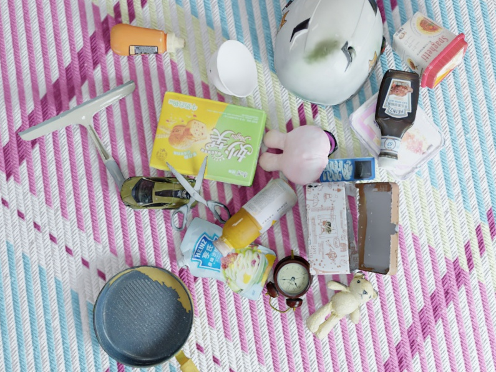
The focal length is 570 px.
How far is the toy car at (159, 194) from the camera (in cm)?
115.6
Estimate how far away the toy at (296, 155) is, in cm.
115.4
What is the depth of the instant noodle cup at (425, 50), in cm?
117.6
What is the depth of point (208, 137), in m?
1.13
